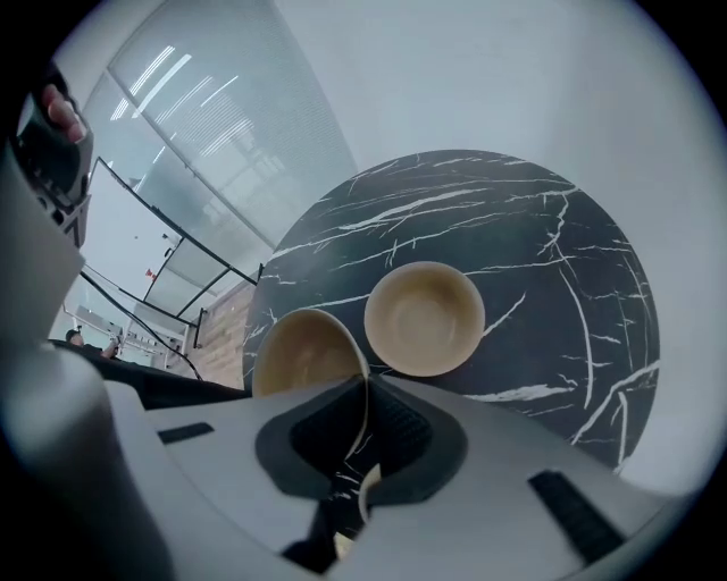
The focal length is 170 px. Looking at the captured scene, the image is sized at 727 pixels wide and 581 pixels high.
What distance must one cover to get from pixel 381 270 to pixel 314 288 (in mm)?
118

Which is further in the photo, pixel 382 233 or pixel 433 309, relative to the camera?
pixel 382 233

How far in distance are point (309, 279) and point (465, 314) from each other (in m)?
0.250

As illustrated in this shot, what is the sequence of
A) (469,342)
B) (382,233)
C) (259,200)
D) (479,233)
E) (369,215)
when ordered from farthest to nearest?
(259,200) → (369,215) → (382,233) → (479,233) → (469,342)

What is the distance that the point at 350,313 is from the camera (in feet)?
0.782

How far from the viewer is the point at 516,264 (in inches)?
7.33

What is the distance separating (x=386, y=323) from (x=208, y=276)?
217.6cm

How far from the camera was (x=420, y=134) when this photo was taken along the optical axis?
80.2 cm

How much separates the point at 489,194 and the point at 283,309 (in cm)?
43.3

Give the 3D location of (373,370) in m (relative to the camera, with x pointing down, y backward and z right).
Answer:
(0.096, -0.193, 0.007)

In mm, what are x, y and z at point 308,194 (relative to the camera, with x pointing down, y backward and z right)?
(-796, -1279, -489)

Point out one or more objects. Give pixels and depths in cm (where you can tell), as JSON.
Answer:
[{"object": "table", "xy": [546, 262]}, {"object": "held bowl", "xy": [303, 354], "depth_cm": 14.0}]

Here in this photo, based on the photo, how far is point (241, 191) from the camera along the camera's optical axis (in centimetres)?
108.2

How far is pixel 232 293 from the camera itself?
68.37 inches

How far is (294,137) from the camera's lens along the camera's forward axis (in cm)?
91.5

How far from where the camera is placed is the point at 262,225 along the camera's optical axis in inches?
54.01

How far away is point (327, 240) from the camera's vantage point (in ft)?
1.100

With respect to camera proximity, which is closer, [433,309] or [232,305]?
[433,309]
